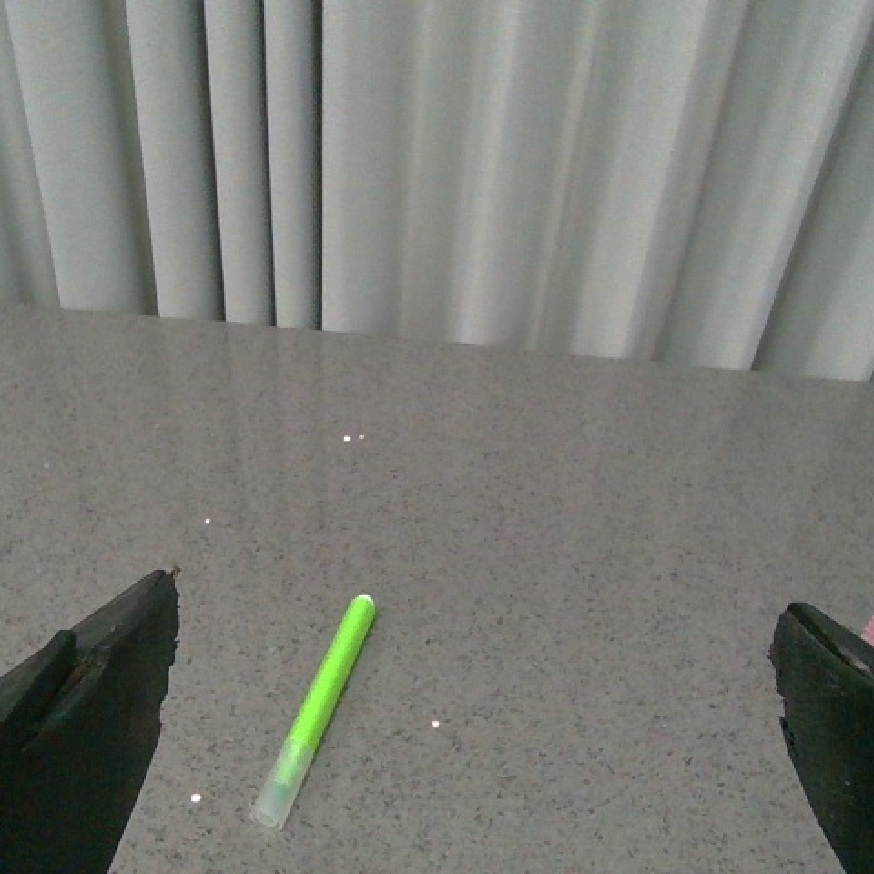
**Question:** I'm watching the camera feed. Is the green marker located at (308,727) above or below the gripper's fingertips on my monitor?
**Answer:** Below.

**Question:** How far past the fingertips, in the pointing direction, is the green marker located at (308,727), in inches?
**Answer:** 6.0 inches.

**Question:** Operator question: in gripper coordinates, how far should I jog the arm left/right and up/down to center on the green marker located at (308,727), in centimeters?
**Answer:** Left 5.5 centimeters / down 21.4 centimeters.

